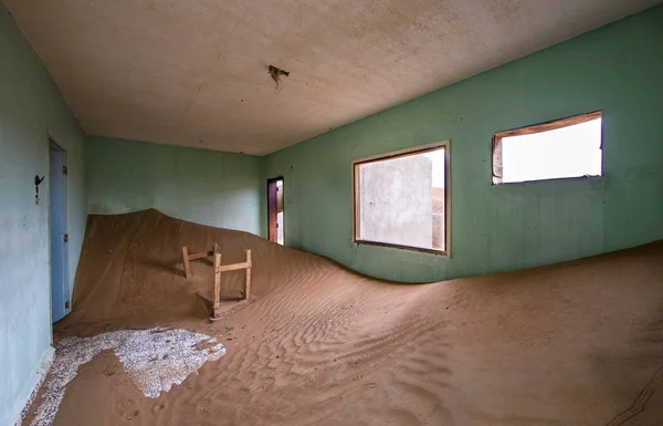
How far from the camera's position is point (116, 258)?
17.5 ft

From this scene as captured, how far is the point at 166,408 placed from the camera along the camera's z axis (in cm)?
223

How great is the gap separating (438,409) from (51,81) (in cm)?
537

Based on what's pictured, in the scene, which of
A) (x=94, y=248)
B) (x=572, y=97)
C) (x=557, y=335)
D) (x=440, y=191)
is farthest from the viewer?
(x=440, y=191)

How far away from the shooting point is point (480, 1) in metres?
2.25

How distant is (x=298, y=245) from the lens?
7.34 m

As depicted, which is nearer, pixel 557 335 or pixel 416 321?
pixel 557 335

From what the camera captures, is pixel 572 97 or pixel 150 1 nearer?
pixel 150 1

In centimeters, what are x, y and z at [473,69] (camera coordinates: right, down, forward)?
(176, -178, 341)

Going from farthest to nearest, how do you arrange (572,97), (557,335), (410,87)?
1. (410,87)
2. (572,97)
3. (557,335)

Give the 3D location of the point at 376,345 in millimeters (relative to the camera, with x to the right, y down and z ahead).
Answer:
(445, 1319, 2738)

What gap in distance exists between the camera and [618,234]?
2.59 meters

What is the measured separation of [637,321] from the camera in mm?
1796

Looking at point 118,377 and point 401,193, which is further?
point 401,193

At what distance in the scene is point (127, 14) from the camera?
2348mm

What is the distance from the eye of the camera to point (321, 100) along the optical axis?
14.4ft

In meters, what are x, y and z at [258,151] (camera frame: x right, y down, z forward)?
(-2.25, -1.89, 8.42)

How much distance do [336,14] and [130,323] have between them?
183 inches

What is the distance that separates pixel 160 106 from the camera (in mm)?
4629

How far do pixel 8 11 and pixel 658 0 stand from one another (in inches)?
209

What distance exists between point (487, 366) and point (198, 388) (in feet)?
7.92

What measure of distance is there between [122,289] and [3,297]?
123 inches

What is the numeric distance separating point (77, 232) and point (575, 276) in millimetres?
7377
